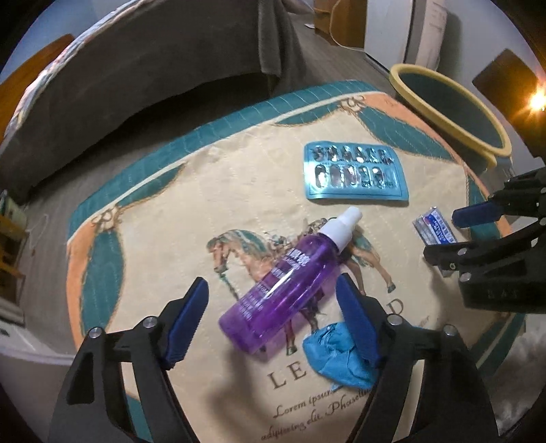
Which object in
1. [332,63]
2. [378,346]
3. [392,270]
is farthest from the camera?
[332,63]

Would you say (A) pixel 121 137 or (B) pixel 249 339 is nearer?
(B) pixel 249 339

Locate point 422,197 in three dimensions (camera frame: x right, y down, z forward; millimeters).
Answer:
(142, -26, 162)

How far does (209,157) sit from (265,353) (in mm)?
186

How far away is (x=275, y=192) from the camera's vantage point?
0.182 m

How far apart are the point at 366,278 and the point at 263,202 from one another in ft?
0.341

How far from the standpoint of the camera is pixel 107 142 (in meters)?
0.664

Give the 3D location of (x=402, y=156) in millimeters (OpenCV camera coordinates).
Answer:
(137, -73, 183)

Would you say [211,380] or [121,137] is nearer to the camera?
[211,380]

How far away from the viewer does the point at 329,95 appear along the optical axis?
0.225m

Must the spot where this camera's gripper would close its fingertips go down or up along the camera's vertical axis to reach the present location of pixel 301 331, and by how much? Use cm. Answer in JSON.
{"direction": "down", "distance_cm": 3.9}

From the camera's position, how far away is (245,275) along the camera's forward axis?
0.154 meters

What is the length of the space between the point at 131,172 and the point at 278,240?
0.193 metres

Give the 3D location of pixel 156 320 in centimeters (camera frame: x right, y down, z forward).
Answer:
(-4.7, 3.9, 6.9)

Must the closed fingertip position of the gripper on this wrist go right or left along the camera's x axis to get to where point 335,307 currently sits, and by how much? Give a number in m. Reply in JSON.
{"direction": "right", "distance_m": 0.044}

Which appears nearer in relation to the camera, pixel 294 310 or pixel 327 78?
pixel 294 310

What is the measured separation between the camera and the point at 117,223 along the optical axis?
0.179 m

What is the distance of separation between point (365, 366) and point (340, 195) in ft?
0.430

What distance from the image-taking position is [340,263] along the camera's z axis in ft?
0.491

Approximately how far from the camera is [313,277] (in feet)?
0.404

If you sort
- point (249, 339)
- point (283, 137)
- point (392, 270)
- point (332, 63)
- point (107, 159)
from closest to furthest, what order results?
point (249, 339), point (392, 270), point (283, 137), point (107, 159), point (332, 63)

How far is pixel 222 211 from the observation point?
17.9 centimetres

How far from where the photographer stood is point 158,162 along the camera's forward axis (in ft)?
0.672

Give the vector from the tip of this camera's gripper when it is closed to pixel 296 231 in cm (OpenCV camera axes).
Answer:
(1.9, -3.0, 3.4)

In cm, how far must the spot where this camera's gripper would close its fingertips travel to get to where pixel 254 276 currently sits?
2.6

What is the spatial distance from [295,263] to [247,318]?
0.142 ft

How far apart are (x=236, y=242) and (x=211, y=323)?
2.65 inches
